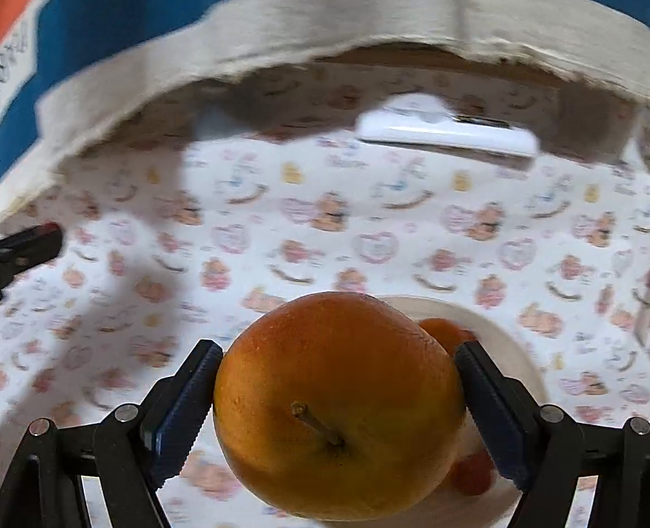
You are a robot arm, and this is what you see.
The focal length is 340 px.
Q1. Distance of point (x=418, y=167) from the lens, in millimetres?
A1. 245 millimetres

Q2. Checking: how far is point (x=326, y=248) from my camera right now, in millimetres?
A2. 300 millimetres

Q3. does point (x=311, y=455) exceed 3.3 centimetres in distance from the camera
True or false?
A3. true

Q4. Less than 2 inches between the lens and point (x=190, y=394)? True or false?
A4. false

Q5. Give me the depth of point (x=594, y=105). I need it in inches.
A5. 8.2 inches

